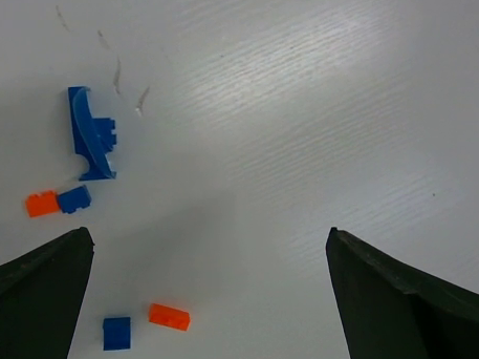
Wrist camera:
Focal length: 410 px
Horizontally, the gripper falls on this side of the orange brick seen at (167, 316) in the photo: right
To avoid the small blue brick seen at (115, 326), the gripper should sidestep right.
